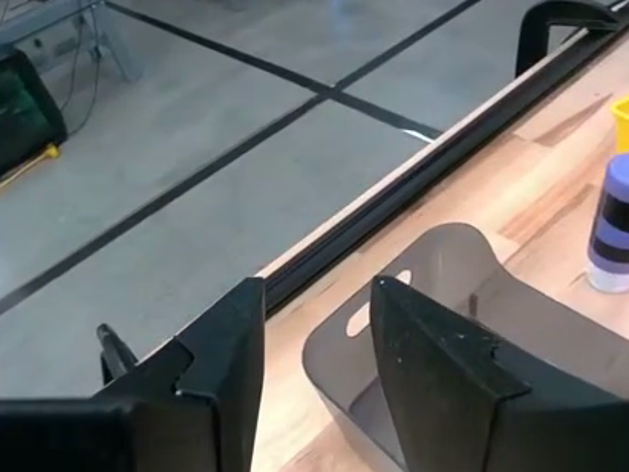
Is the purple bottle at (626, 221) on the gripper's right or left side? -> right
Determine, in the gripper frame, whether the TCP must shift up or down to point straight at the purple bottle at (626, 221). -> down
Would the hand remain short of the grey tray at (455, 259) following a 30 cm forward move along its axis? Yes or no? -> no
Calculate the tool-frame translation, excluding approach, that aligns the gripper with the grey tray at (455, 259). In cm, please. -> 10.0 cm right, 7.7 cm down
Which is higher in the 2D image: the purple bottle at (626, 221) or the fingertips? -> the purple bottle at (626, 221)
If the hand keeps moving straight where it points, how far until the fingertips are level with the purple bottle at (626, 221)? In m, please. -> 0.173 m
